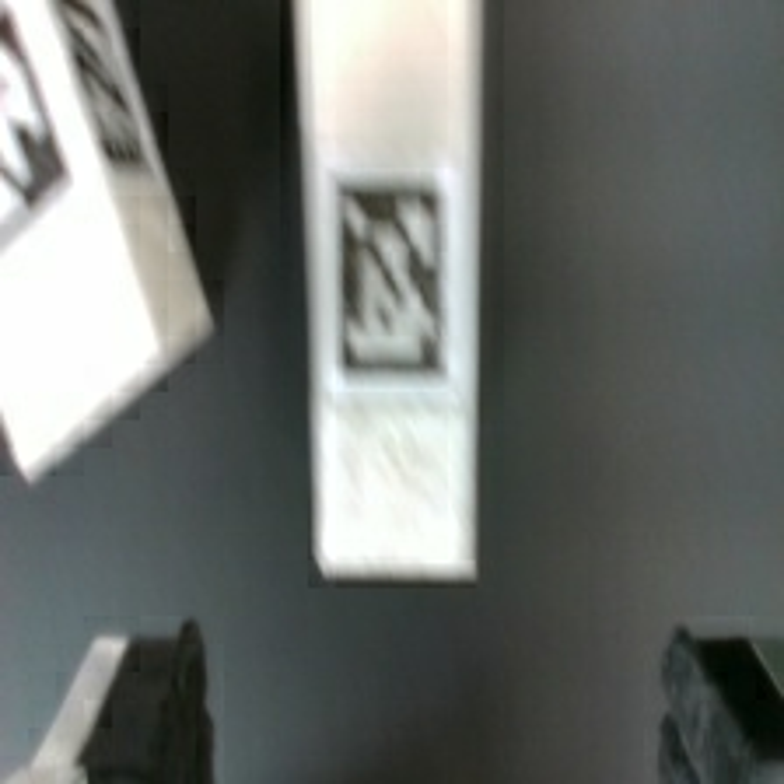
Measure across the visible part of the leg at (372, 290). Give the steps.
Physical size ≈ 3.0 cm
Opposite edges: (309, 290), (474, 290)
Size in the image = 474 − 309 = 165 px
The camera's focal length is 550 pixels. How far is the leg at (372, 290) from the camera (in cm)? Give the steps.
Distance = focal length × physical size / size in the image = 550 × 3.0 / 165 = 10.0 cm
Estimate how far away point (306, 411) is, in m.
0.134
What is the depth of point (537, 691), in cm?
14.5
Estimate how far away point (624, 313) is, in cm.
13.6
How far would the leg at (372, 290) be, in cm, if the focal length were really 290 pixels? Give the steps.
Distance = focal length × physical size / size in the image = 290 × 3.0 / 165 = 5.3 cm
